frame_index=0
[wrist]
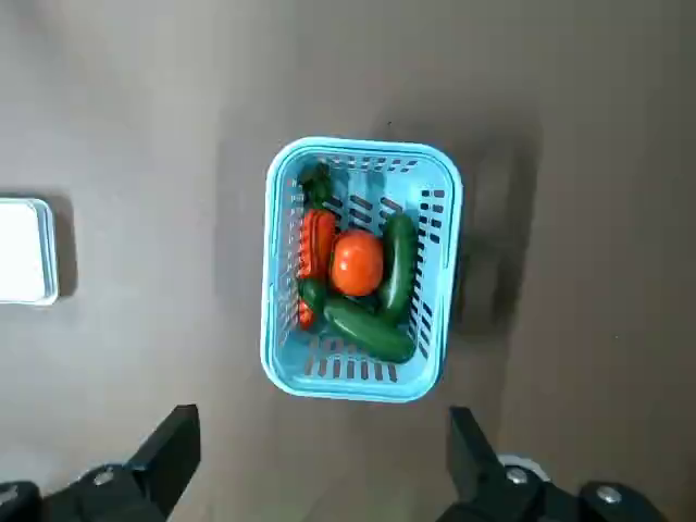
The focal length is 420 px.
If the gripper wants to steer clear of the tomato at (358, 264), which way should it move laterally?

left

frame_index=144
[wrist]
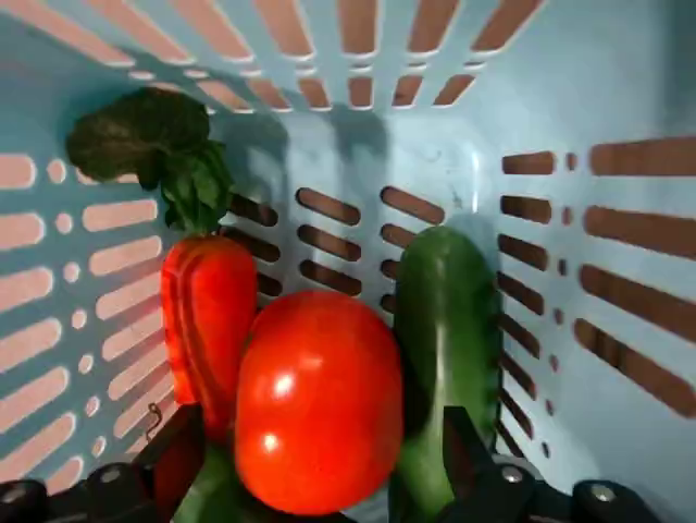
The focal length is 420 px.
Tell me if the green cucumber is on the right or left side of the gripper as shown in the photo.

right

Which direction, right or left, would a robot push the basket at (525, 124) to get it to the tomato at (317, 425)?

left

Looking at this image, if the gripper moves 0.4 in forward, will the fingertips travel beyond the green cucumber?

no

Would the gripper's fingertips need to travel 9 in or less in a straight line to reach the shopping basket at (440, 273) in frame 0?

no

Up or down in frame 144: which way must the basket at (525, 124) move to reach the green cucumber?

down

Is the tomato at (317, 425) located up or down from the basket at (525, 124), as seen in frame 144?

down

